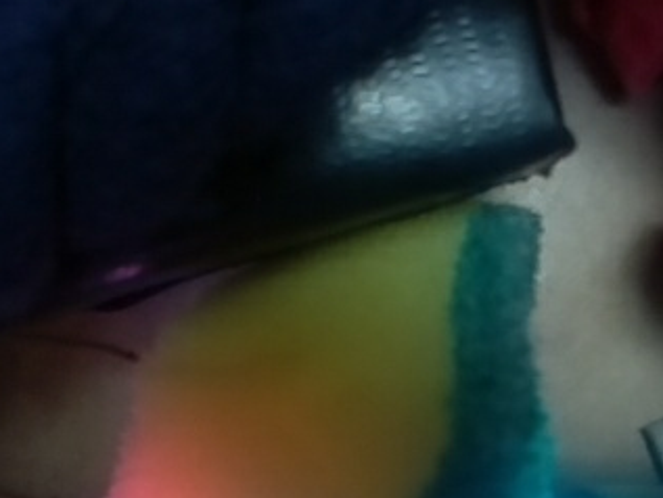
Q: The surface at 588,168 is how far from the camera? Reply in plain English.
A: The surface at 588,168 has a depth from the camera of 7.5cm.
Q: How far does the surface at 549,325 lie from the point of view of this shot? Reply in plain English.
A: The surface at 549,325 is at a depth of 7.5cm.
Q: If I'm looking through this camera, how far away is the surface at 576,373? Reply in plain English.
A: The surface at 576,373 has a depth from the camera of 7.5cm.
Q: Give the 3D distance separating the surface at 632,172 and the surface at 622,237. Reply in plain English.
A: The distance of the surface at 632,172 from the surface at 622,237 is about 0.7cm.
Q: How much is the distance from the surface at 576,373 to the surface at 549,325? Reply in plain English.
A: The distance of the surface at 576,373 from the surface at 549,325 is about 0.6cm.
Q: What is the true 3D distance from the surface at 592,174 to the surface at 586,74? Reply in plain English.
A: Measured in 3D, the distance from the surface at 592,174 to the surface at 586,74 is 1.1cm.
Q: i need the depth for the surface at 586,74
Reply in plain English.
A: The range from the camera to the surface at 586,74 is 7.5cm.
